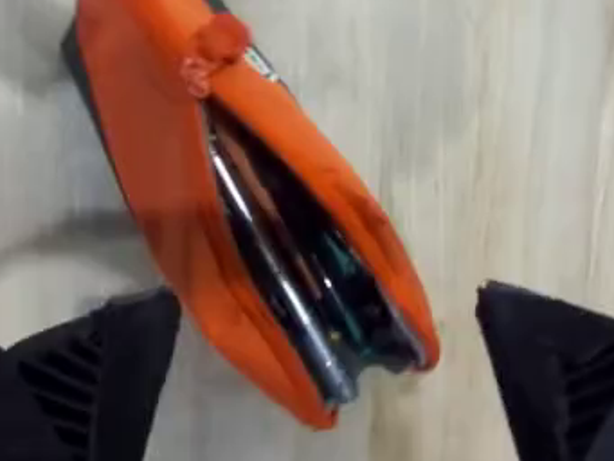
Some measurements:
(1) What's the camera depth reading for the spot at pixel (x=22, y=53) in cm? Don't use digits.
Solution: thirty-two centimetres
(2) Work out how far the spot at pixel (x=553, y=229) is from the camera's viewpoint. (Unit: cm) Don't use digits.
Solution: thirty-nine centimetres
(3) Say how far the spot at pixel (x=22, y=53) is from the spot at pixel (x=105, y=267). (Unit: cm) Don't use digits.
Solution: eleven centimetres
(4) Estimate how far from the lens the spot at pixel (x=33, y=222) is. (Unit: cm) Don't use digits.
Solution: thirty-three centimetres
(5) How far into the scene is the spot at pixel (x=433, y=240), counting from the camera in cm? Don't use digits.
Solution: thirty-seven centimetres
